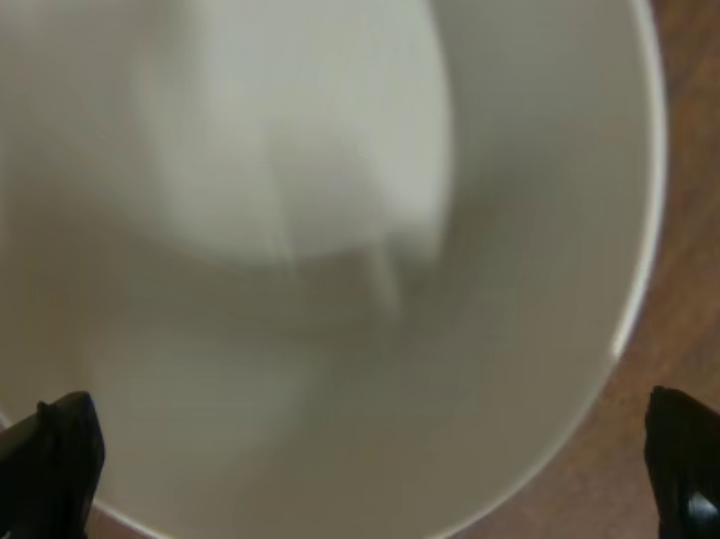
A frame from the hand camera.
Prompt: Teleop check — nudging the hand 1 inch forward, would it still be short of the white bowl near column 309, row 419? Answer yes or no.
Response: Yes

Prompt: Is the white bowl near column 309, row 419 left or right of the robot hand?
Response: Left

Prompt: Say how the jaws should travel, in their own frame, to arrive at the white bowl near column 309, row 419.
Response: 0.015 m to the left, 0.065 m down, 0.068 m forward

